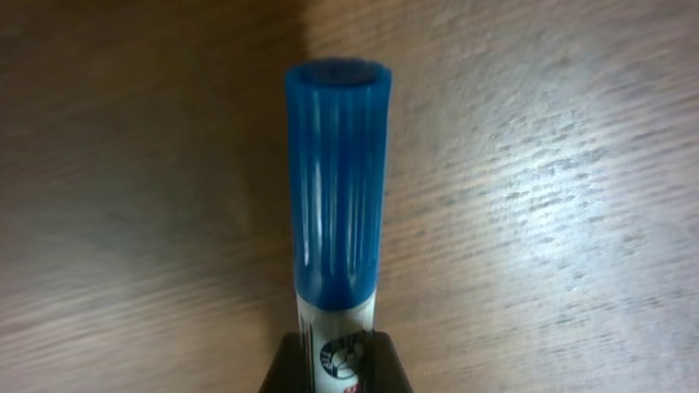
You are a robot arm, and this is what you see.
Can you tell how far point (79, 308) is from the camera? 100 mm
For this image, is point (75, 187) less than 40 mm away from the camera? no
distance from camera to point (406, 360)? 113 mm
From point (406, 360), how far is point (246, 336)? 43 mm
